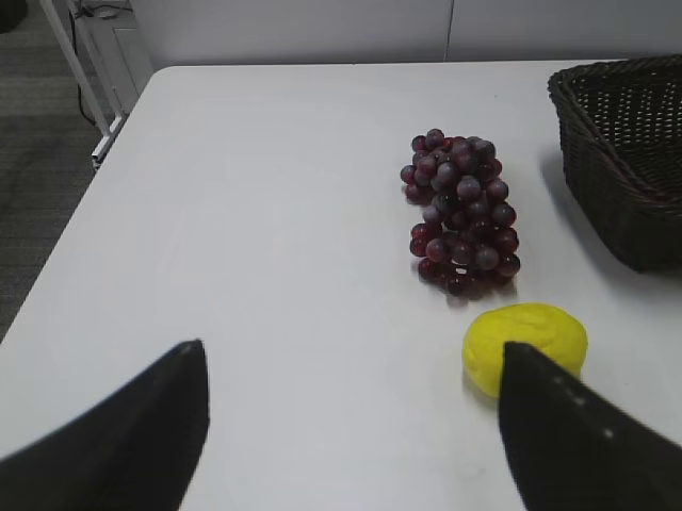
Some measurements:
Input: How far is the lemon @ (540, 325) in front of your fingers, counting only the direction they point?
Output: That'd be 20.2 cm.
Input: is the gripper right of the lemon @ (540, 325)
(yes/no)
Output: no
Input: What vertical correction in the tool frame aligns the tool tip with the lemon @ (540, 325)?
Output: You'd move 9.9 cm down.
